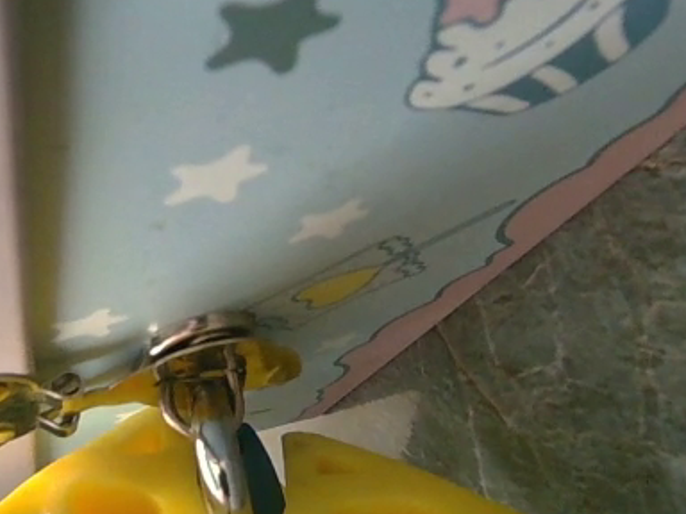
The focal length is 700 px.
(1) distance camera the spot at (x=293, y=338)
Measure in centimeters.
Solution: Roughly 9.9 centimeters from the viewpoint.
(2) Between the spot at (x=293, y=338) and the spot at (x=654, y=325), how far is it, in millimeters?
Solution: roughly 45 millimeters
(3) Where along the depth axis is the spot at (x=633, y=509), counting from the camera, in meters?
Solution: That's 0.083 meters.
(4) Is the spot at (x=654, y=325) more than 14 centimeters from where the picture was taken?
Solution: No.
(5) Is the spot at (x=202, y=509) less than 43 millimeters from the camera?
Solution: No.
